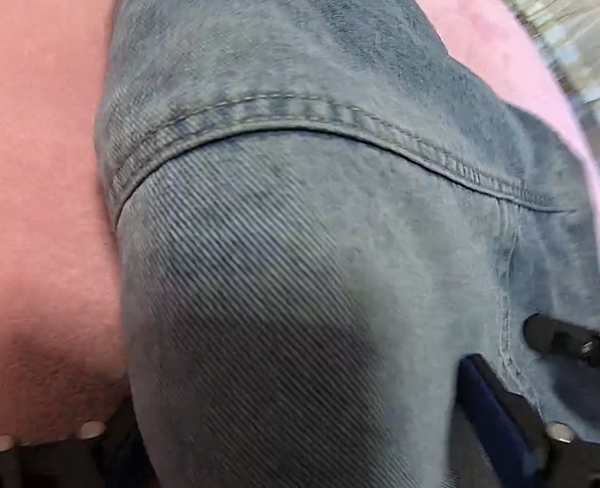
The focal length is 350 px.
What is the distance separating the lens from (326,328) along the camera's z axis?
0.213 ft

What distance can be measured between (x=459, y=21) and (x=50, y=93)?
0.384m

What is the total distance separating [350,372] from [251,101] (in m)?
0.060

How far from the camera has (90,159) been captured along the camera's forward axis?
10.5 centimetres

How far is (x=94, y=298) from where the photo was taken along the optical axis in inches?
3.64

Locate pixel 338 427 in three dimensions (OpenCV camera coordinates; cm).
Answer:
(0.7, 3.5, 6.0)

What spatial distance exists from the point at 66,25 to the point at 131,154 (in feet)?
0.345

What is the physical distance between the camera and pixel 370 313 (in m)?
0.069

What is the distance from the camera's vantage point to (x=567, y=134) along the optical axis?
34.7 cm

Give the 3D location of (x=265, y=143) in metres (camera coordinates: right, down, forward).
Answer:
(-0.007, -0.021, 0.072)

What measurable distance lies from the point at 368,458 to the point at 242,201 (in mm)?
57

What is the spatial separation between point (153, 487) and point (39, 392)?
1.70 inches

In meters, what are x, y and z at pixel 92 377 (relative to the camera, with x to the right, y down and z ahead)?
(-0.061, 0.038, 0.084)

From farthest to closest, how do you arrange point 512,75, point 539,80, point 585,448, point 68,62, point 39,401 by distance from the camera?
point 539,80
point 512,75
point 68,62
point 39,401
point 585,448

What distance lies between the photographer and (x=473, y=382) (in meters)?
0.084

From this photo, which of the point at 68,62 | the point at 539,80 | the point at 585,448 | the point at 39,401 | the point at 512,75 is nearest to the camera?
the point at 585,448

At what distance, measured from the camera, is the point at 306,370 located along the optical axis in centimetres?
6.2

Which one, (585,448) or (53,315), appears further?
(53,315)

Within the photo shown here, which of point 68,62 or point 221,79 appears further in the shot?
point 68,62

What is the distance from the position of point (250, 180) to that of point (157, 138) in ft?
0.083

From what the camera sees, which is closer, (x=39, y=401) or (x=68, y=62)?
(x=39, y=401)

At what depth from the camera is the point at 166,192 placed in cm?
6.9

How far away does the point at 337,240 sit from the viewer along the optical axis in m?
0.070
